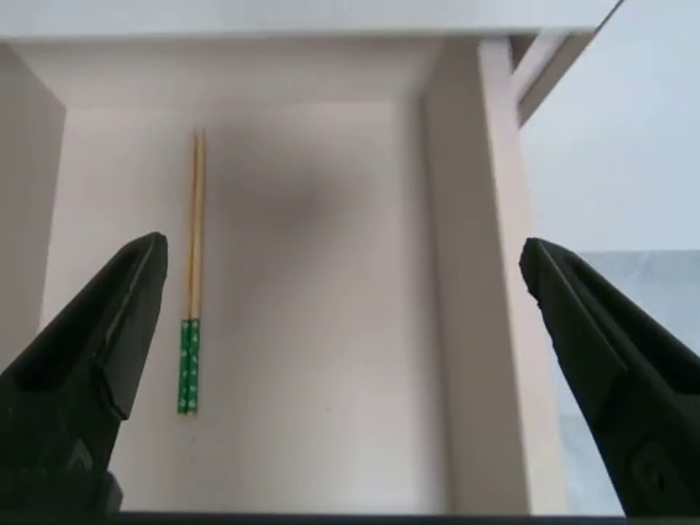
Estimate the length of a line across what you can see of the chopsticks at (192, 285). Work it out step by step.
Actual span ≈ 23.3 cm
Endpoints: (187, 413), (198, 132)
Span in the image = √((198 - 187)² + (413 - 132)²) = 281 px
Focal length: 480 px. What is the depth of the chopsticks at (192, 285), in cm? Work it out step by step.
Depth = focal length · actual span / span in the image = 480 · 23.3 / 281 = 39.8 cm
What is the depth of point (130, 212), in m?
0.400
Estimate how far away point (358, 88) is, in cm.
38.6
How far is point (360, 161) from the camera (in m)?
0.414
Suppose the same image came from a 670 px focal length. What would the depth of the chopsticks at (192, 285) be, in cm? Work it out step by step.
Depth = focal length · actual span / span in the image = 670 · 23.3 / 281 = 55.6 cm
